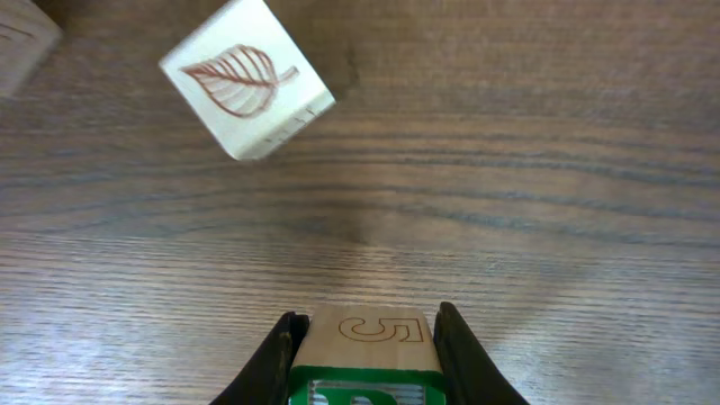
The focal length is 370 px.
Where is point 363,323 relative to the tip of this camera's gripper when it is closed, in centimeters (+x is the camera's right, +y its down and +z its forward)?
(0.2, -0.5, -0.8)

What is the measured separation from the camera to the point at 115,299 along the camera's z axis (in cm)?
13.2

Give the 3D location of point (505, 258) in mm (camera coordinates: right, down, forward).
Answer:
(50, 19, 126)

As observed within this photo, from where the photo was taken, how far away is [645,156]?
0.394ft

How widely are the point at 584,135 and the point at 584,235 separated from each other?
0.034 meters

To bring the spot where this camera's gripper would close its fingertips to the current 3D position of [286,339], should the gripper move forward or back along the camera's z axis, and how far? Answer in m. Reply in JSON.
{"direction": "back", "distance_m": 0.019}

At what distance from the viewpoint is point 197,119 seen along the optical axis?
0.123 metres

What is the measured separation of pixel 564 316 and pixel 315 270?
0.293 feet

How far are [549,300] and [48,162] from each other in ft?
0.597

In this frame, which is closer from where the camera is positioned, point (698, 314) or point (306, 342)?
point (306, 342)

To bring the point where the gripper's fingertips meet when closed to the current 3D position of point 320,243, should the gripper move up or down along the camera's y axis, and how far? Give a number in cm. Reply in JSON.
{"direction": "up", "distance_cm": 2.0}

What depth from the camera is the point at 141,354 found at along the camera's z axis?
0.135 metres

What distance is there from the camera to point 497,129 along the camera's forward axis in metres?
0.120

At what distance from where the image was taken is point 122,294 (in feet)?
0.433

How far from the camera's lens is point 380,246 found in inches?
4.99

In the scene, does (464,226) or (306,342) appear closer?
(306,342)

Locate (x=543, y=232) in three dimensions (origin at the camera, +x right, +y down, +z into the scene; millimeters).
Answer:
(63, 10, 124)

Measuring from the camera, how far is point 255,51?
0.293ft

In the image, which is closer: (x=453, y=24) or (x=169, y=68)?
(x=169, y=68)

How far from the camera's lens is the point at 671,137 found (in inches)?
4.69

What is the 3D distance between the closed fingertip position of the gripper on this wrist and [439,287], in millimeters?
44

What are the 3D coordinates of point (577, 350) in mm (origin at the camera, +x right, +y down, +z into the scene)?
(78, 53, 130)

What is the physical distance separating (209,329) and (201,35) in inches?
3.89

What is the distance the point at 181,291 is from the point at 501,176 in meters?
0.119
